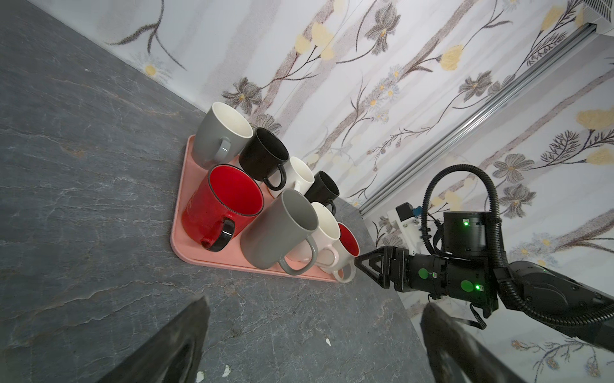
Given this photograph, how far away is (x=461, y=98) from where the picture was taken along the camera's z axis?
780 mm

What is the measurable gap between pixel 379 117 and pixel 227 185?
1.949 feet

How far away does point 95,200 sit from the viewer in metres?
0.249

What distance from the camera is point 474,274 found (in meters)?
0.305

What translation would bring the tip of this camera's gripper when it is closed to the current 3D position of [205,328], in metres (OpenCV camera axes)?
(-0.048, 0.007, 0.001)

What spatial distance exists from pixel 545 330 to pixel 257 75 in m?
0.958

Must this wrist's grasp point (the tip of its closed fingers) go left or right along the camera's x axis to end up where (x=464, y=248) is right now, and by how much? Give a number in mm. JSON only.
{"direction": "right", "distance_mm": 217}

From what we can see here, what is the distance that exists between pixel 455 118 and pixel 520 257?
19.52 inches

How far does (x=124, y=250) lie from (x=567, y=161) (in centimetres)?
103.4

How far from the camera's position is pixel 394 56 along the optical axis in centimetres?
62.6

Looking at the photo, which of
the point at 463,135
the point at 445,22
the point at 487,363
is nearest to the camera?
the point at 487,363

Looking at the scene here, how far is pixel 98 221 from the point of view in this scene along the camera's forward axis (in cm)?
24.0

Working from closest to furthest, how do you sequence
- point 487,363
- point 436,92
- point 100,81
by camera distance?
point 487,363, point 100,81, point 436,92

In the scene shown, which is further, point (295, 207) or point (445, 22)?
point (445, 22)

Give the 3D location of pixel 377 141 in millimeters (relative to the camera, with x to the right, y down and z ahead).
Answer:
(242, -171, 819)

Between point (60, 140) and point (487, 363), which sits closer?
point (487, 363)

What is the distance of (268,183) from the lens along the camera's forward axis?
1.509 ft

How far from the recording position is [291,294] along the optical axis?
38.1cm

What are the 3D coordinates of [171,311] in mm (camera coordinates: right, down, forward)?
(-159, 128, 238)

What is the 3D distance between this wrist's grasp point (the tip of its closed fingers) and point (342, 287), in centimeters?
44.8

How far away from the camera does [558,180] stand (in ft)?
2.039

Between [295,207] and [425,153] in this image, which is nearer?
[295,207]

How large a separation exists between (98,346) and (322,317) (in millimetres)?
314

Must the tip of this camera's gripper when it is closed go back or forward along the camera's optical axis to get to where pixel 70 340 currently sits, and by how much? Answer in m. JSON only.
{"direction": "forward", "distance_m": 0.083}

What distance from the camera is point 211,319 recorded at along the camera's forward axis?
0.864 ft

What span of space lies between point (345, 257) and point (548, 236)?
0.616 meters

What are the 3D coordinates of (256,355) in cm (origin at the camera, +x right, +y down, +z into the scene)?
(-7.4, 20.1, 27.5)
